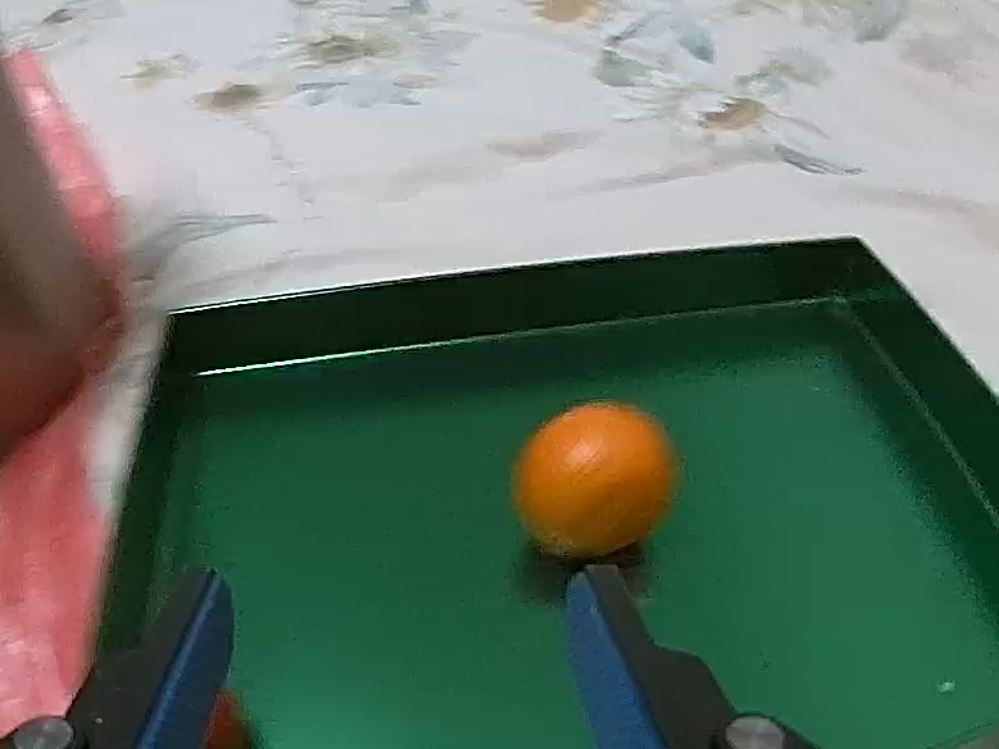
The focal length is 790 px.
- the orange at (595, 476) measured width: 2 inches
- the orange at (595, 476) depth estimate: 8 inches
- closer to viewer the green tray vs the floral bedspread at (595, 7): the green tray
